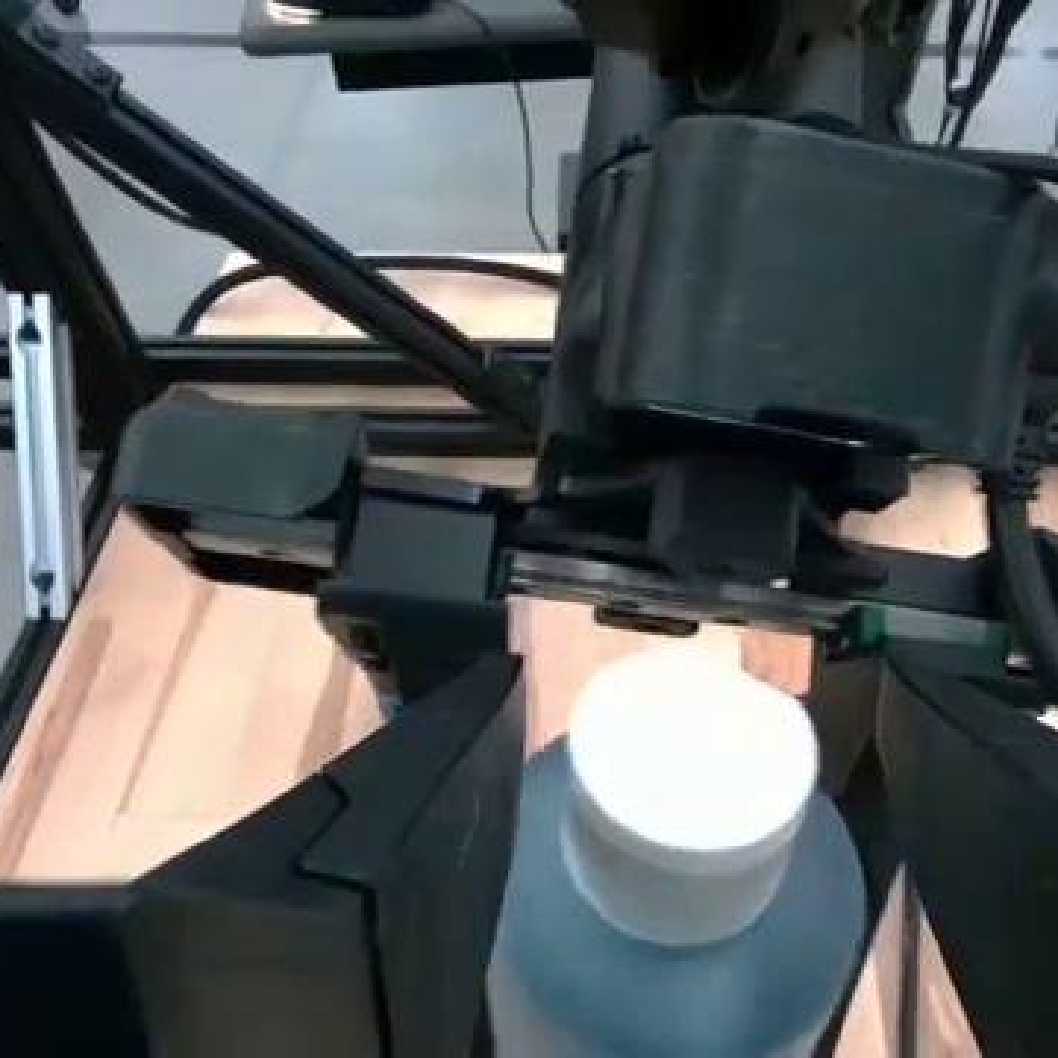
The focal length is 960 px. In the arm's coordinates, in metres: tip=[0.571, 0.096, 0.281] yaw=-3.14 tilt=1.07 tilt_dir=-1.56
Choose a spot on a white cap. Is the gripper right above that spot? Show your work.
White cap: pixel (686, 780)
Spot straight below the gripper: (709, 696)
Error right in the image ≈ -0.003 m
Error up in the image ≈ -0.011 m
Image right, in the arm's axes = (cos(yaw), sin(yaw)) = (cos(-3.14), sin(-3.14)) = (-1.000, -0.002)
Image up, in the arm's axes = (-sin(yaw), cos(yaw)) = (0.002, -1.000)
Move = error right × image right + error up × image up = -0.003 × (-1.000, -0.002) + (-0.011) × (0.002, -1.000) = (0.003, 0.011) m
New position = tip + move = (0.571, 0.096) + (0.003, 0.011) = (0.574, 0.107) m
Distance to move = √(0.003² + 0.011²) = 0.011 m
Lined up (within 0.02 m)? 0.011 < 0.02, so yes
